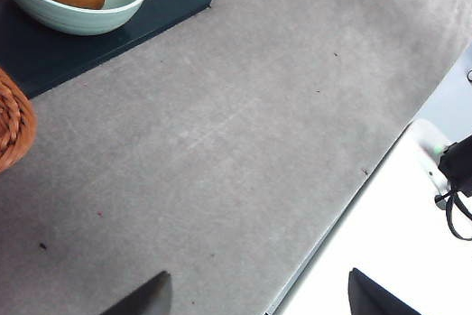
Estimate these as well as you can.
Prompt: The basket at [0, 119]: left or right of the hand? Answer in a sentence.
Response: To line up with the basket, the gripper must shift left.

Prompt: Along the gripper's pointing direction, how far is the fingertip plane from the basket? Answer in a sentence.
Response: The along-axis distance from the fingertips to the basket works out to 6in.

